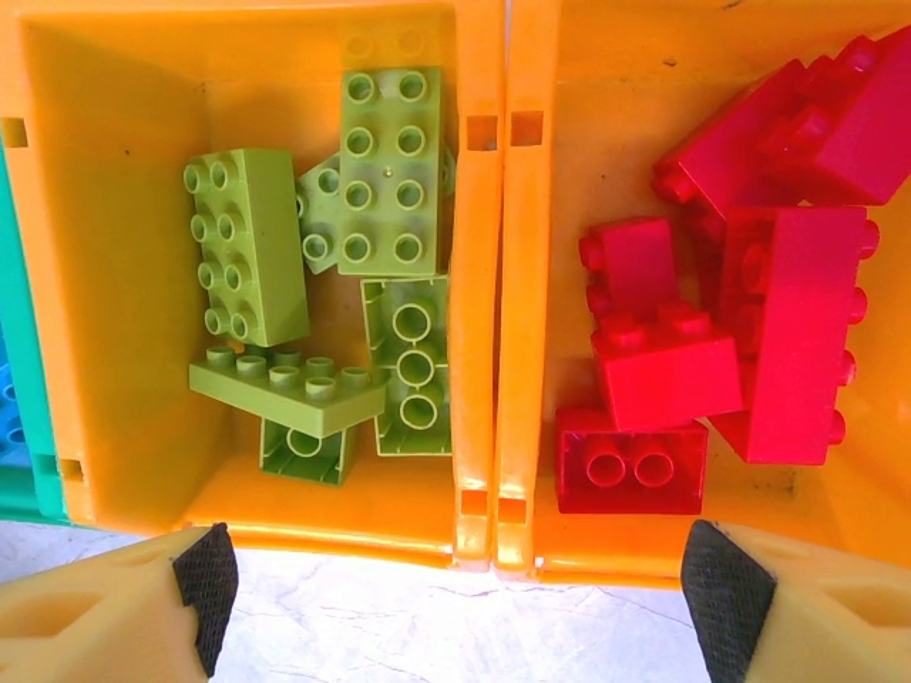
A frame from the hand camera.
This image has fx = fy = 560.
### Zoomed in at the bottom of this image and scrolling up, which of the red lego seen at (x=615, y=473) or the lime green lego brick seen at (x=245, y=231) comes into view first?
the red lego

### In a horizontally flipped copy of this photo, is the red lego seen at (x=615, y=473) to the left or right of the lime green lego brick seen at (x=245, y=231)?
left

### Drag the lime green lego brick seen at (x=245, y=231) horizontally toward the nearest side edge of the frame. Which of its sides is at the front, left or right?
left

